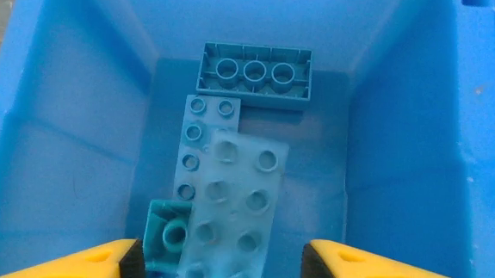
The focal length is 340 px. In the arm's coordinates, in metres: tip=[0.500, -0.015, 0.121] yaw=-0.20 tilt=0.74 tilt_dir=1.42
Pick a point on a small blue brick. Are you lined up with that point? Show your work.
Small blue brick: pixel (268, 77)
Spot straight below the gripper: (231, 246)
Offset right in the picture: about 0.022 m
Offset up in the picture: about 0.088 m
Picture right, in the arm's axes = (cos(yaw), sin(yaw)) = (cos(-0.20), sin(-0.20)) = (0.980, -0.199)
Picture up, in the arm's axes = (-sin(yaw), cos(yaw)) = (0.199, 0.980)
Move = offset right * picture right + offset up * picture up = 0.022 * (0.980, -0.199) + 0.088 * (0.199, 0.980) = (0.039, 0.082) m
Goal = tip + move = (0.500, -0.015) + (0.039, 0.082) = (0.539, 0.067) m
Distance to move = sqrt(0.039^2 + 0.082^2) = 0.091 m
Lined up (within 0.02 m)? 0.091 >= 0.02, so no
